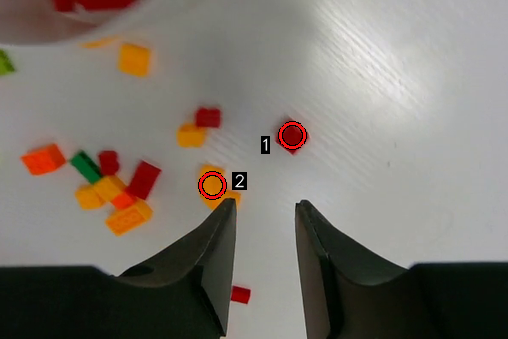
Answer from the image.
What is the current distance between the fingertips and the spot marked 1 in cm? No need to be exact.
approx. 8 centimeters
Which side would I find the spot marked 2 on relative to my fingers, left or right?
left
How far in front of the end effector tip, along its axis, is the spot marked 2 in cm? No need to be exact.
approx. 6 centimeters
